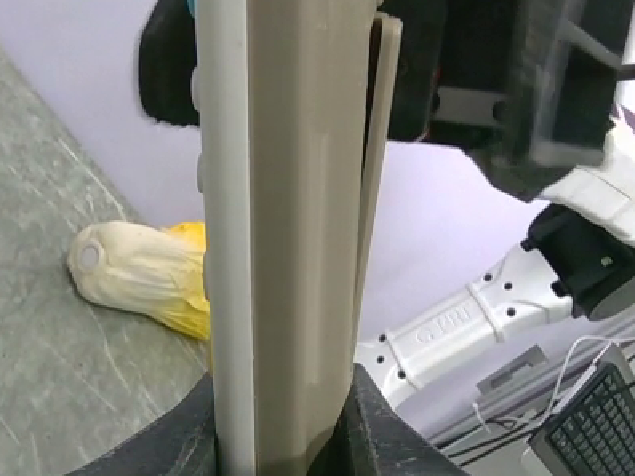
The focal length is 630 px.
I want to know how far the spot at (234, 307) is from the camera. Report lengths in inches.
That's 3.3 inches.
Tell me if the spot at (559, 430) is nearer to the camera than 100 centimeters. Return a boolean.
True
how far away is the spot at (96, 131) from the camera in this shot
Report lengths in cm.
I'd say 78.5 centimeters.
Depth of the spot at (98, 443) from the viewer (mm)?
Its depth is about 449 millimeters.
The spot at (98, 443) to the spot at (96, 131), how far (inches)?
roughly 17.7 inches
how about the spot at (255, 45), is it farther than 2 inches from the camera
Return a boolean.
True
